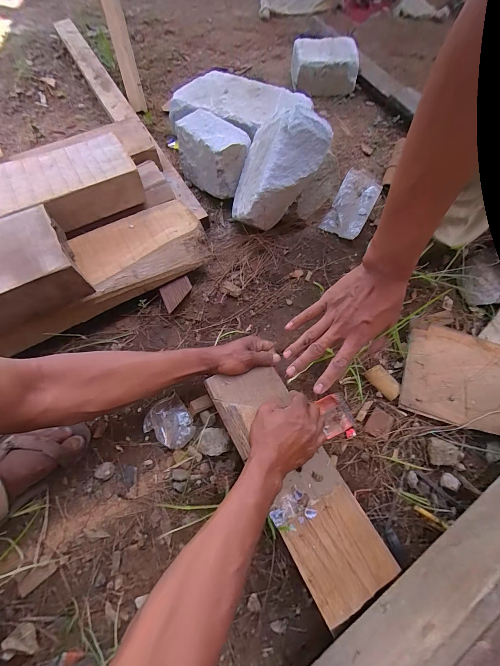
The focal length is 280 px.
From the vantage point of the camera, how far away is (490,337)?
57.8cm

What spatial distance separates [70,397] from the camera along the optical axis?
1.139ft

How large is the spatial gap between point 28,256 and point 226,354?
0.337 metres

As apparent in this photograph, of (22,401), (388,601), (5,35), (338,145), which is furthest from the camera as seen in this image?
(5,35)

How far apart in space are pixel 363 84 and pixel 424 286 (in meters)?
0.721

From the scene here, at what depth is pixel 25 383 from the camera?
1.013 feet

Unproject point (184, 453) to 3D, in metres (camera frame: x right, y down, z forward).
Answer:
(-0.118, 0.217, 0.508)

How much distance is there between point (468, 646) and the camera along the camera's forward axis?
0.278 m

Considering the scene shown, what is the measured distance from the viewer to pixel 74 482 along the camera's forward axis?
49.2 cm

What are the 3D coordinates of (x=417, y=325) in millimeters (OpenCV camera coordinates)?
(351, -16, 593)

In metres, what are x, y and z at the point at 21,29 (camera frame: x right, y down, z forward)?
(-0.762, -1.013, 0.943)

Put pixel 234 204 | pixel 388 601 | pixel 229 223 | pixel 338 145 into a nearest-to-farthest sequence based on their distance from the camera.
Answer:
1. pixel 388 601
2. pixel 234 204
3. pixel 229 223
4. pixel 338 145

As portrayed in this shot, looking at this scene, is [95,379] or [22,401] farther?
[95,379]

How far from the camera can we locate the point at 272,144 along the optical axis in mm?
521

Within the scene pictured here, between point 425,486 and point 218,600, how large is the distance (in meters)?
0.407

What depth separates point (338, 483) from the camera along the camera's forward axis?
427 millimetres

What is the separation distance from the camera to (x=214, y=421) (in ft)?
1.749

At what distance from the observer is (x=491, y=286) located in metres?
0.622

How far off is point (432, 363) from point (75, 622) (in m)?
0.733

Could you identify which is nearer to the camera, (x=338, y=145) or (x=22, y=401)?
(x=22, y=401)

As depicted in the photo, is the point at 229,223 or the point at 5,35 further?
the point at 5,35

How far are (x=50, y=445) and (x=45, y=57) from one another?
4.010ft

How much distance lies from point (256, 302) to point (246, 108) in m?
0.527
